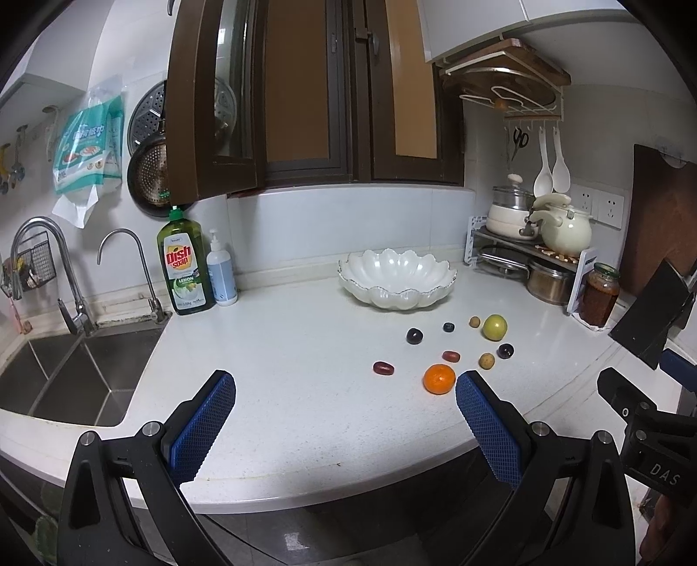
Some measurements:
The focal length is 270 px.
Seen from the camera, of the point at (261, 417) and the point at (262, 192) the further one is the point at (262, 192).
Seen from the camera, of the point at (323, 273) and the point at (224, 174) the further one is the point at (323, 273).
The point at (440, 277) lies at roughly 64.0 cm from the camera.
The straight-line distance between the point at (440, 277) and the point at (262, 192) is 50.5 cm.
